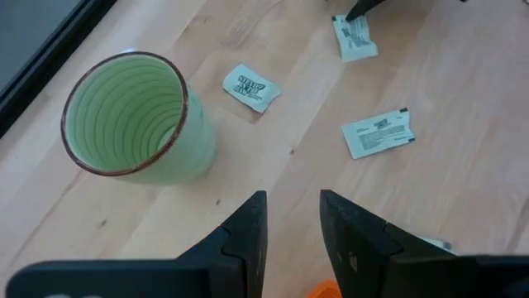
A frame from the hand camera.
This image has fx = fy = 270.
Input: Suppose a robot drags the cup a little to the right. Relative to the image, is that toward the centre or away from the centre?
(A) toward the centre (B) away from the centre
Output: (A) toward the centre
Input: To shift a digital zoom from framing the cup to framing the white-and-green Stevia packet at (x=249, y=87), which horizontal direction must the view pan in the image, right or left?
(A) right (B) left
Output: (A) right
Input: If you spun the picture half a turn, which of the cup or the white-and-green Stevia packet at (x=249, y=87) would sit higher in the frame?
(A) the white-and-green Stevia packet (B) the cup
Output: (B) the cup
